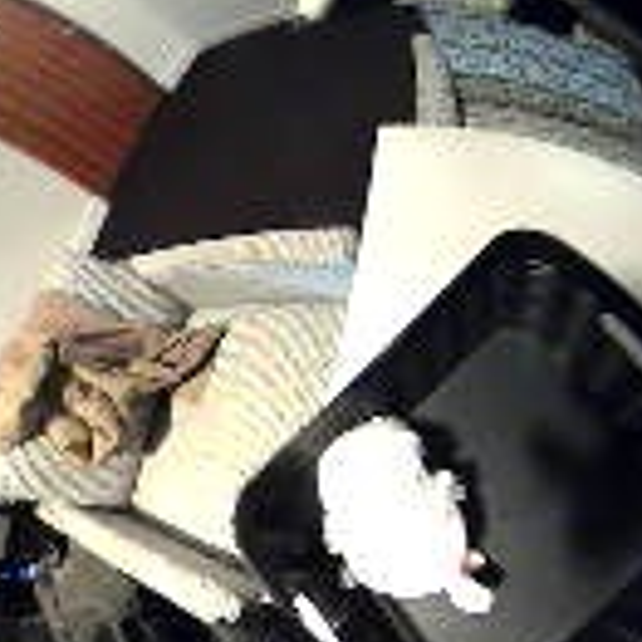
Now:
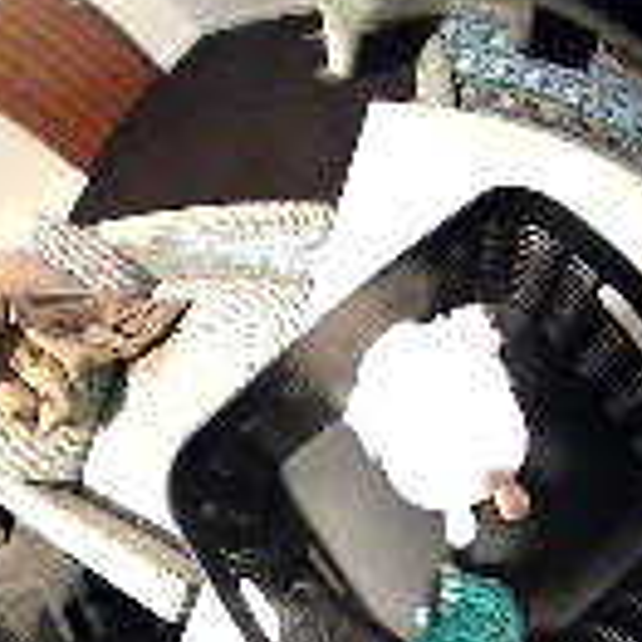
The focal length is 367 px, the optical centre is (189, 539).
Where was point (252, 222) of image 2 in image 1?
[275, 250]
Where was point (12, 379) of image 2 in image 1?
[65, 415]
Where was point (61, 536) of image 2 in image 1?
[115, 557]
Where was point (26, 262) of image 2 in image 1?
[68, 302]
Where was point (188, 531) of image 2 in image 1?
[252, 555]
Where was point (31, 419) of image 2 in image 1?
[85, 450]
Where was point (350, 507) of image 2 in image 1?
hidden
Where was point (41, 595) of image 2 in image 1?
[100, 613]
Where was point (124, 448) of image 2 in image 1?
[173, 472]
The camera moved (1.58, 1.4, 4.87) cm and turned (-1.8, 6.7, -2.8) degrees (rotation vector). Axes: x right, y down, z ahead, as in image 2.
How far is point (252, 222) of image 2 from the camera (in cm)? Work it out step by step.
In image 1: (275, 250)
Lens distortion: too large to triangulate
Depth by eye ~ 55.8 cm
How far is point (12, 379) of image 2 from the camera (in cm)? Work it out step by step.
In image 1: (65, 415)
Lens distortion: too large to triangulate
Depth by eye ~ 70.9 cm
